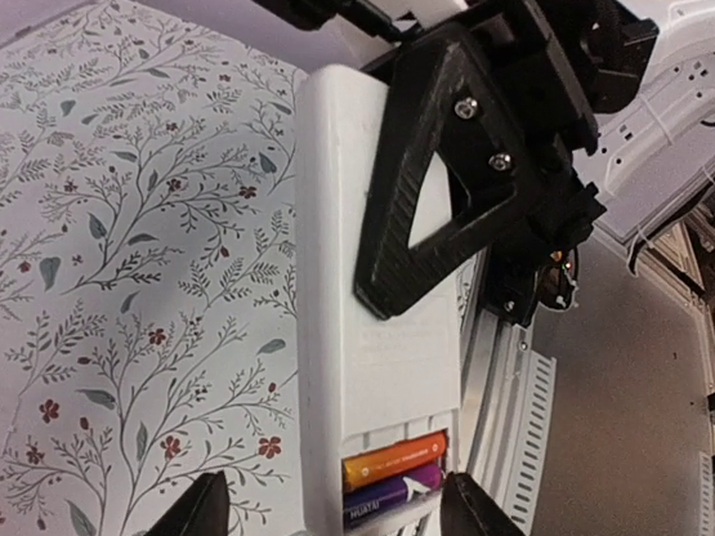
[request] Determine the left-right offset of the orange battery from the fingertips. Tell me briefly.
[reply] That's 0.8 centimetres to the right.
[request] How far must I push the gripper forward so the fingertips line up with the orange battery? Tell me briefly.
[reply] 1.0 centimetres or so.
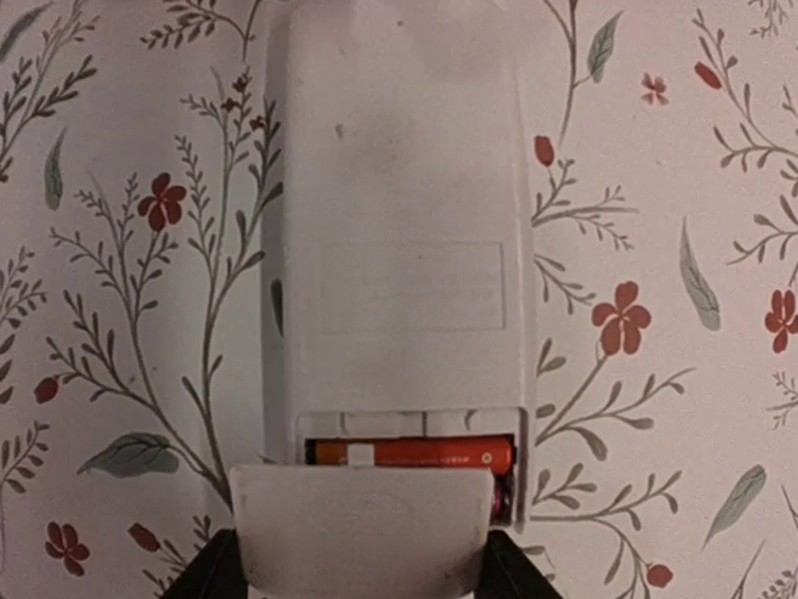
[request] Determine the left-right offset of the orange battery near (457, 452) from the fingertips. Tell me briefly.
[reply] That's 2.0 centimetres to the right.
[request] How far must I push the gripper forward so the fingertips line up with the orange battery? Tell me briefly.
[reply] 1.4 centimetres or so.
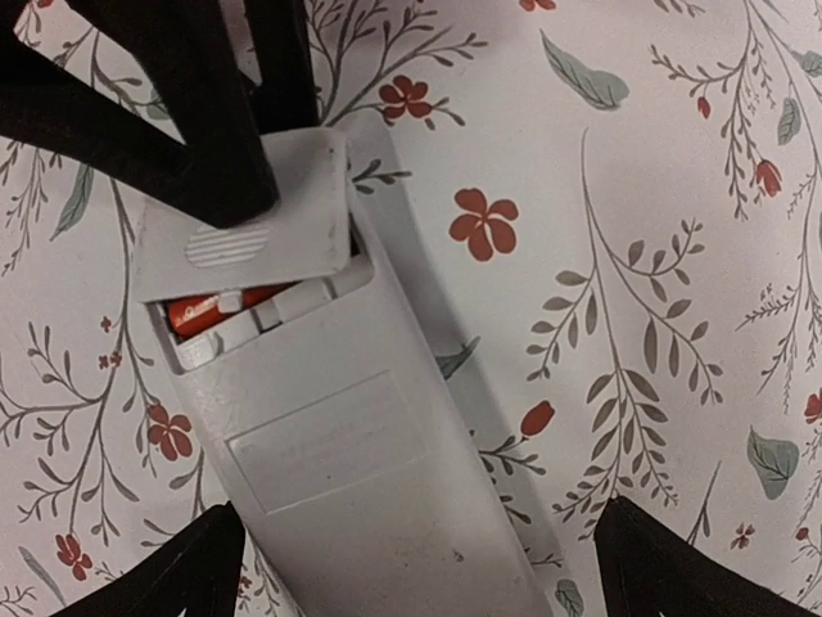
[request] Determine the left-right offset of the orange battery from the fingertips. Tell me briefly.
[reply] That's 4.6 centimetres to the left.
[request] How far must I push the gripper forward so the fingertips line up with the orange battery? Tell me briefly.
[reply] 1.2 centimetres or so.
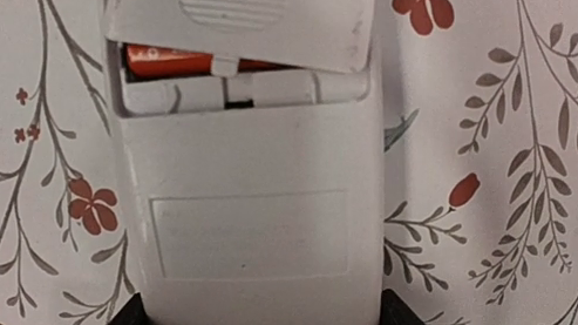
[request] Determine the left-right offset of the orange battery from the fingertips. Tell me briefly.
[reply] That's 2.1 centimetres to the left.
[request] How far must I push the gripper forward so the fingertips line up with the orange battery? Tell me briefly.
[reply] 0.5 centimetres or so.
